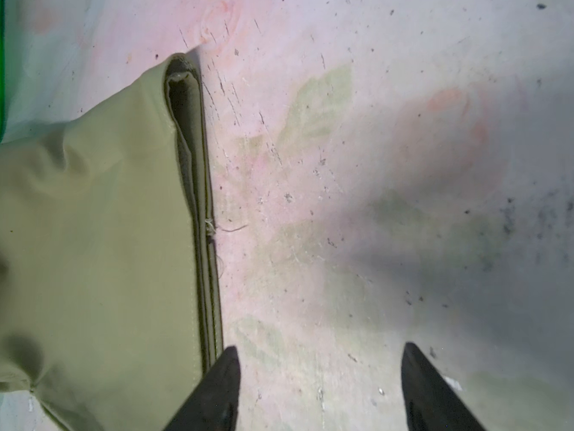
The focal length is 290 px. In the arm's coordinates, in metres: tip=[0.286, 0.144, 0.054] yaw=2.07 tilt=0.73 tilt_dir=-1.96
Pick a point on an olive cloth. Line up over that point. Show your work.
Olive cloth: pixel (60, 280)
Going straight down, the gripper lands at: (358, 319)
Offset right in the picture ≈ -0.251 m
Offset up in the picture ≈ -0.005 m (measured parallel to the ground, though from here the point appears above the landing spot)
Picture right, in the arm's axes = (cos(yaw), sin(yaw)) = (cos(2.07), sin(2.07)) = (-0.479, 0.878)
Picture up, in the arm's axes = (-sin(yaw), cos(yaw)) = (-0.878, -0.479)
Move = offset right × picture right + offset up × picture up = -0.251 × (-0.479, 0.878) + (-0.005) × (-0.878, -0.479) = (0.125, -0.218) m
Target = tip + move = (0.286, 0.144) + (0.125, -0.218) = (0.411, -0.074) m
Length of the move = √(0.125² + (-0.218)²) = 0.251 m
Lined up to begin with (within 0.02 m)? 0.251 ≥ 0.02, so no
